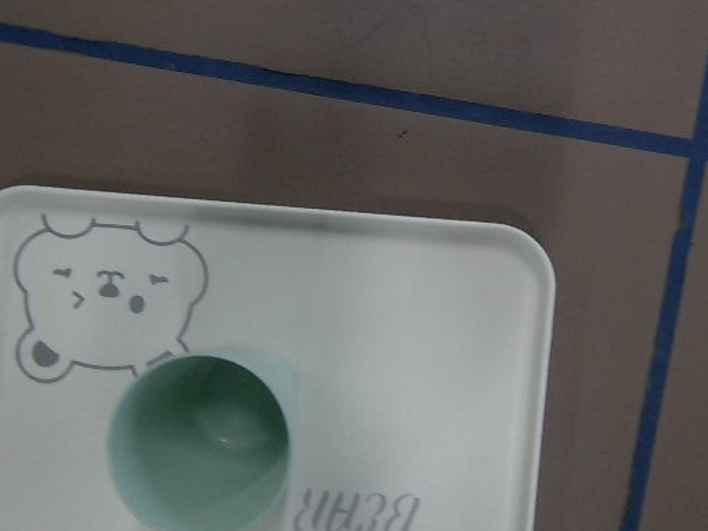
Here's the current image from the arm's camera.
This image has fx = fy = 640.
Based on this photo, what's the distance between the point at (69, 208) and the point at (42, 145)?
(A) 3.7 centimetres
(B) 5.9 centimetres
A
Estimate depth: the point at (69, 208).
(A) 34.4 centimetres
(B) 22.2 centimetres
A
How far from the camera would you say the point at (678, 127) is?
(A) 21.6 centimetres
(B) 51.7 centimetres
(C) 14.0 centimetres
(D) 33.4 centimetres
D
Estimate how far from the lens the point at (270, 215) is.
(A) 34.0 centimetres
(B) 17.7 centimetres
A
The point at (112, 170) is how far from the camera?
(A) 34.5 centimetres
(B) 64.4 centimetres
A
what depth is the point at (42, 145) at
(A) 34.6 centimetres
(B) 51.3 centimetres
A
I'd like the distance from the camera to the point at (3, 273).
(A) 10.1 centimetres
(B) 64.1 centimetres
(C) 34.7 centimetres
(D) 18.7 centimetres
C
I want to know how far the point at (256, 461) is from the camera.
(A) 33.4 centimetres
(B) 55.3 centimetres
A
